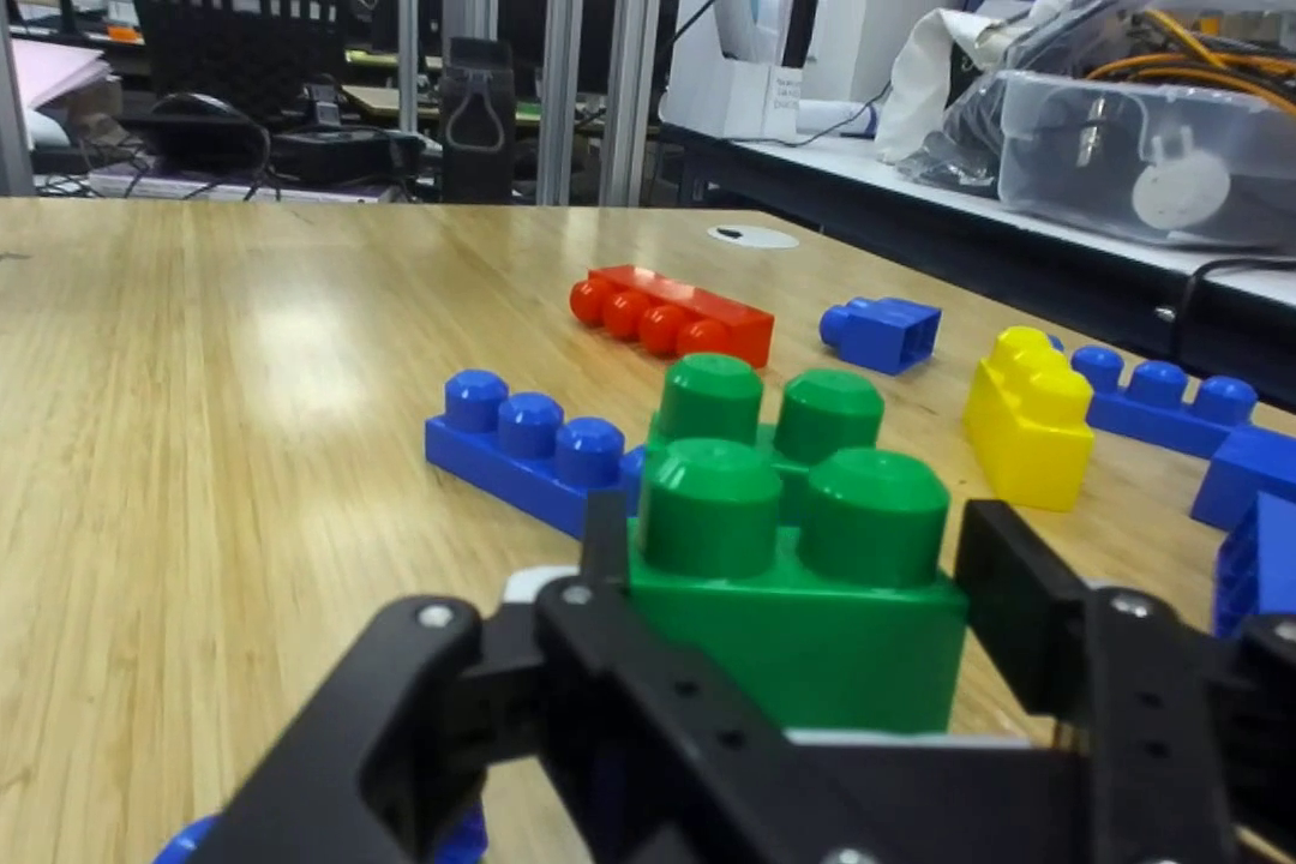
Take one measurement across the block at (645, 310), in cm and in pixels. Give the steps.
True span ≈ 13.1 cm
Opposite edges: (576, 285), (768, 354)
Span in the image = sqrt((768 - 576)^2 + (354 - 285)^2) = 204 px
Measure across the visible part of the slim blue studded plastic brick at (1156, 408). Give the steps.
True span ≈ 4.3 cm
Opposite edges: (1149, 441), (1168, 364)
Span in the image = sqrt((1168 - 1149)^2 + (441 - 364)^2) = 79 px
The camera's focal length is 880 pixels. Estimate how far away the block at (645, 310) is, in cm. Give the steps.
Distance from the camera = focal length * true span / span in the image = 880 * 13.1 / 204 = 56.5 cm
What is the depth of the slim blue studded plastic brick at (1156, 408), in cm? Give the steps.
Distance from the camera = focal length * true span / span in the image = 880 * 4.3 / 79 = 47.9 cm
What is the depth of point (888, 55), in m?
1.78
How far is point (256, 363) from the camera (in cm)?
45.7
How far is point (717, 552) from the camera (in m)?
0.16
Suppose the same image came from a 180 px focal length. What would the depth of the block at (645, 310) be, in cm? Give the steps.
Distance from the camera = focal length * true span / span in the image = 180 * 13.1 / 204 = 11.6 cm
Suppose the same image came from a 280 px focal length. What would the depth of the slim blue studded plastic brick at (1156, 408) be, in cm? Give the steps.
Distance from the camera = focal length * true span / span in the image = 280 * 4.3 / 79 = 15.2 cm
